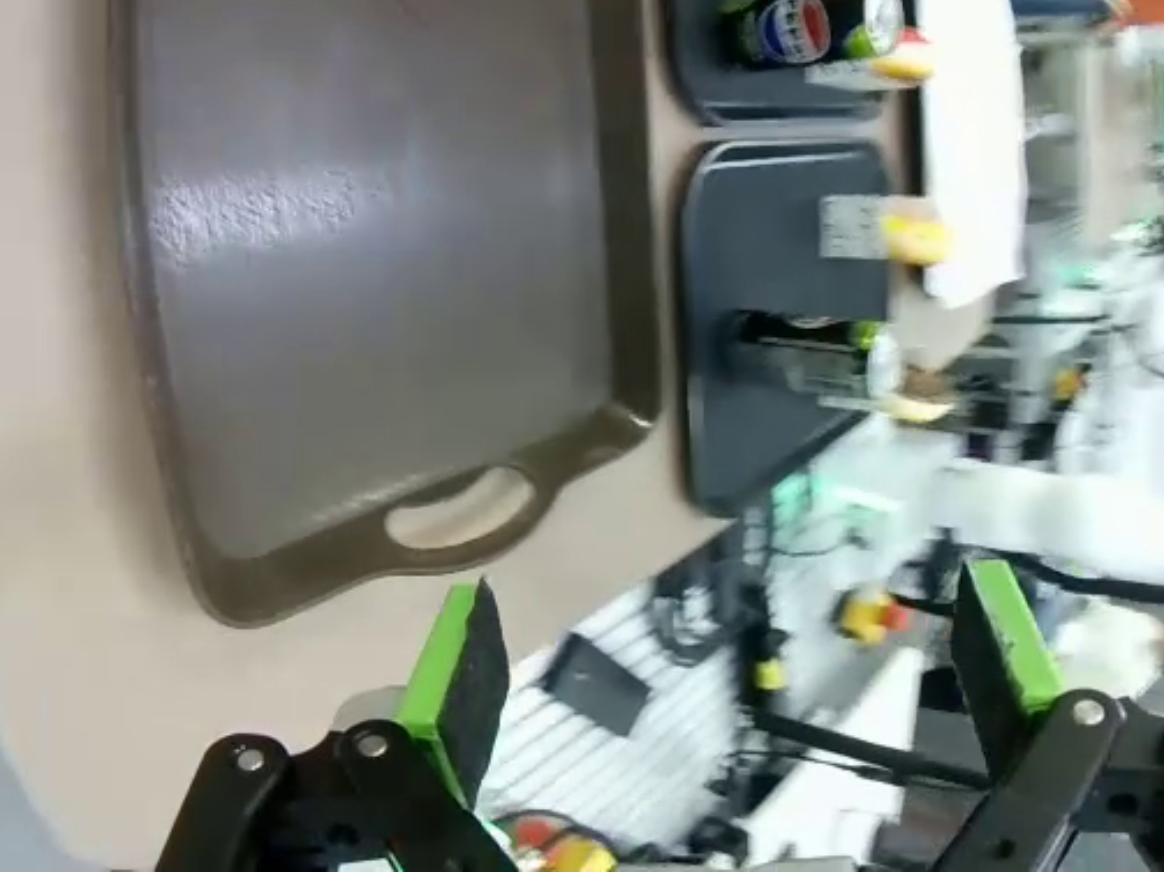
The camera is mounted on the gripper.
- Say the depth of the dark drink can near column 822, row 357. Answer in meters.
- 0.53m
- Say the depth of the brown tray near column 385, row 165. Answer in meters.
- 0.34m
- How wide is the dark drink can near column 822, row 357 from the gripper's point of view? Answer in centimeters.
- 5cm
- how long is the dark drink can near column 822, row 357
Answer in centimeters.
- 12cm
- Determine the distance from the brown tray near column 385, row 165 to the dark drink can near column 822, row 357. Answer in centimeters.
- 30cm
